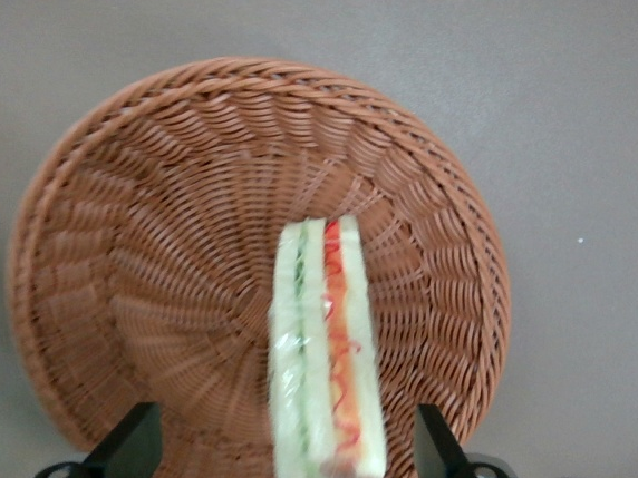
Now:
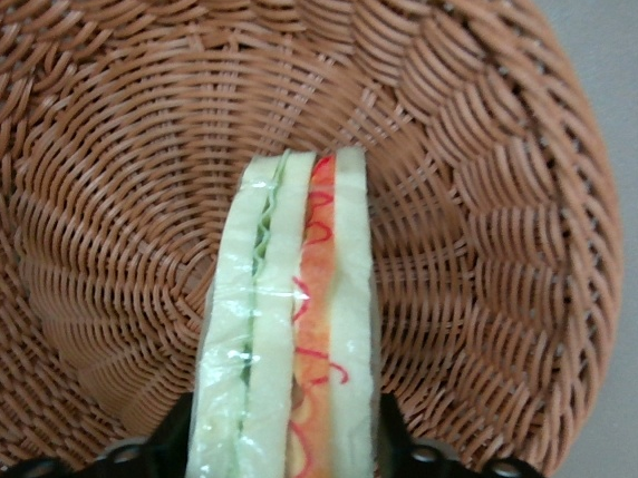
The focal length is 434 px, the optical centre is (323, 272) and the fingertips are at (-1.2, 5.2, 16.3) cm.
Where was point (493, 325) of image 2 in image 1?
[443, 322]
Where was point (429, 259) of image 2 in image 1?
[400, 281]
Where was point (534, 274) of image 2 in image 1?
[463, 286]
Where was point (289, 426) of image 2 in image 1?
[330, 376]
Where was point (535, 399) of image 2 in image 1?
[471, 365]
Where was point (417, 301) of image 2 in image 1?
[394, 310]
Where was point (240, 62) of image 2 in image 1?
[275, 165]
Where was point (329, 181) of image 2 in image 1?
[336, 236]
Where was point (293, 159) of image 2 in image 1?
[312, 224]
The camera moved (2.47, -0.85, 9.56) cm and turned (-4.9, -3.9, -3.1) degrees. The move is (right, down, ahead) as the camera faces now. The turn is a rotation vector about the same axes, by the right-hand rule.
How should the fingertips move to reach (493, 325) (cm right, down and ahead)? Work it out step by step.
Match in image 1: (443, 322)
Lens distortion: small
With the camera's turn undone = (443, 322) rotated by (4.9, 3.9, 3.1) degrees = (473, 293)
Shift in y = 293 - 325 = -32 px
Pixels from centre = 293 - 272 = 21 px
Depth = (focal length * move down - pixels from centre * move ahead) / shift = (434 * (-0.85) - 21 * 9.56) / (-32) = (-368.9 - 200.76) / (-32) = -569.66 / (-32) = 17.8 cm
Right of the camera = (x - centre x) * depth / focal length = (493 - 323) * 17.8 / 434 = 7.0 cm
Down from the camera = (y - centre y) * depth / focal length = (325 - 272) * 17.8 / 434 = 2.2 cm
Offset = (right, down, depth) - fingertips = (7.0, 2.2, 17.8) - (-1.2, 5.2, 16.3) = (8.2, -3.0, 1.5) cm
Between the fingers? no
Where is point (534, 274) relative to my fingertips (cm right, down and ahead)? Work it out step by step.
Match in image 1: (463, 286)
Lens distortion: small
With the camera's turn undone = (463, 286) rotated by (4.9, 3.9, 3.1) degrees = (496, 257)
Shift in x = 496 - 534 = -38 px
Pixels from centre = 496 - 323 = 173 px
Depth = (focal length * move right - pixels from centre * move ahead) / shift = (434 * 2.47 - 173 * 9.56) / (-38) = (1071.98 - 1653.88) / (-38) = -581.9 / (-38) = 15.3 cm
Right of the camera = (x - centre x) * depth / focal length = (534 - 323) * 15.3 / 434 = 7.4 cm
Down from the camera = (y - centre y) * depth / focal length = (274 - 272) * 15.3 / 434 = 0.1 cm
Offset = (right, down, depth) - fingertips = (7.4, 0.1, 15.3) - (-1.2, 5.2, 16.3) = (8.6, -5.1, -1.0) cm
Between the fingers? no
